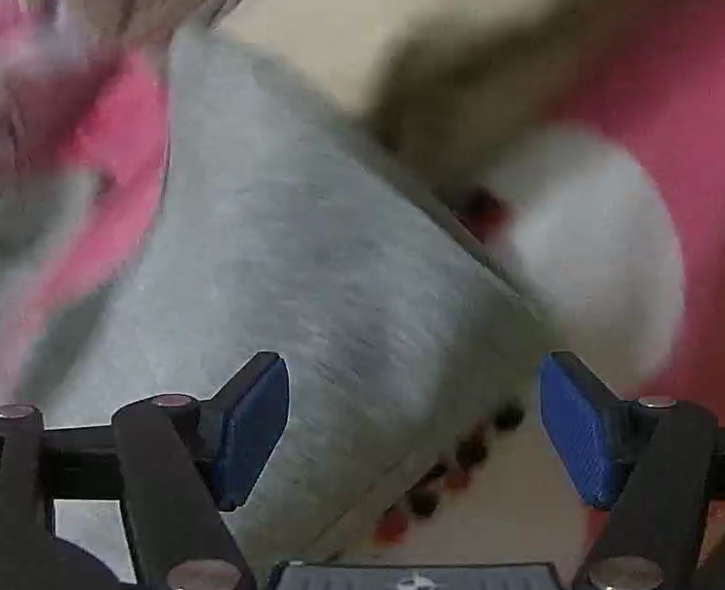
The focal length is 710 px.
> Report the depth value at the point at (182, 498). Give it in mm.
From the viewpoint of this photo, the point at (182, 498) is 75 millimeters away.
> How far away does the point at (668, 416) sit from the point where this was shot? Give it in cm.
The distance between the lens and the point at (668, 416) is 9.0 centimeters.
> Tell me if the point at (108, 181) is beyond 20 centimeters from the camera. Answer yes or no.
yes
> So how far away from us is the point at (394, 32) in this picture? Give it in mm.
The z-distance from the camera to the point at (394, 32) is 220 millimeters.
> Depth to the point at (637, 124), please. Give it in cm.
Measured from the camera, the point at (637, 124) is 22.6 centimeters away.
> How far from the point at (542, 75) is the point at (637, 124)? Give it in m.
The segment joining the point at (637, 124) and the point at (542, 75) has a length of 0.037 meters.
